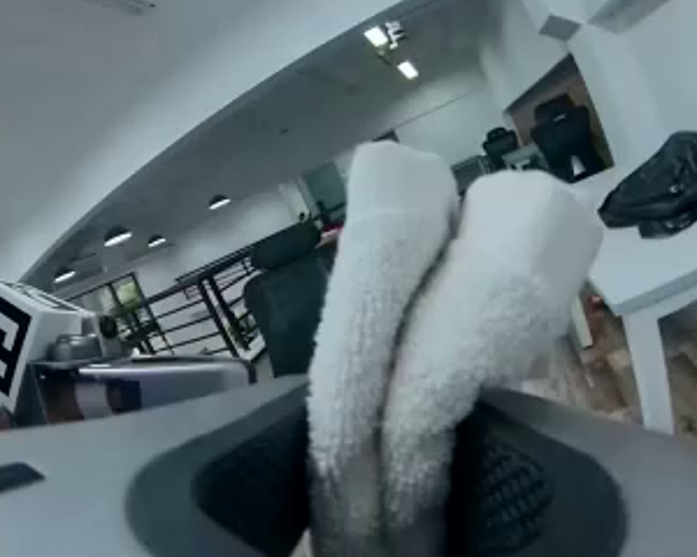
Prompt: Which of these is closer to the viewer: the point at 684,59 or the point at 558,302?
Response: Of the point at 684,59 and the point at 558,302, the shallower in depth is the point at 558,302.

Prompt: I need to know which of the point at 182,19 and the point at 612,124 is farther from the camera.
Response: Checking the point at 182,19 against the point at 612,124, the farther from the camera turns out to be the point at 182,19.

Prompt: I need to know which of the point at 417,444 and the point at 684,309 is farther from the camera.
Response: Between the point at 417,444 and the point at 684,309, the one lying at greater depth is the point at 684,309.

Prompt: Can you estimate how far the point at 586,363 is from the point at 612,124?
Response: Between the point at 612,124 and the point at 586,363, the distance is 1.53 m.

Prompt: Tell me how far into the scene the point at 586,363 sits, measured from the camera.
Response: The depth of the point at 586,363 is 1.42 m.

